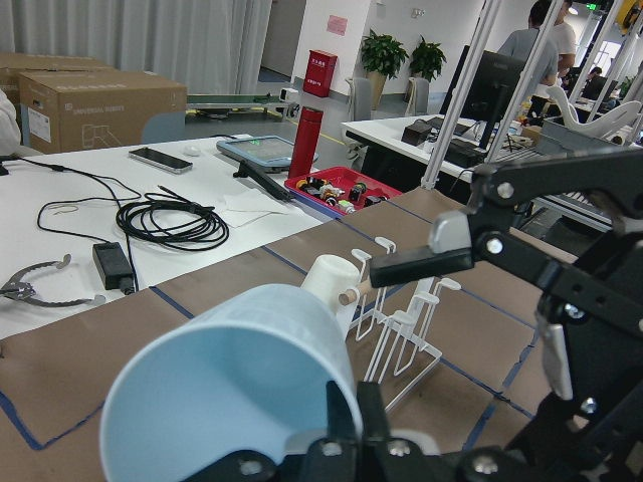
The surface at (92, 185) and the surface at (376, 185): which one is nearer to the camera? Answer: the surface at (92, 185)
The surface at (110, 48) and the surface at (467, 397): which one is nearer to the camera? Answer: the surface at (467, 397)
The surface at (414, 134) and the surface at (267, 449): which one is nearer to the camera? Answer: the surface at (267, 449)
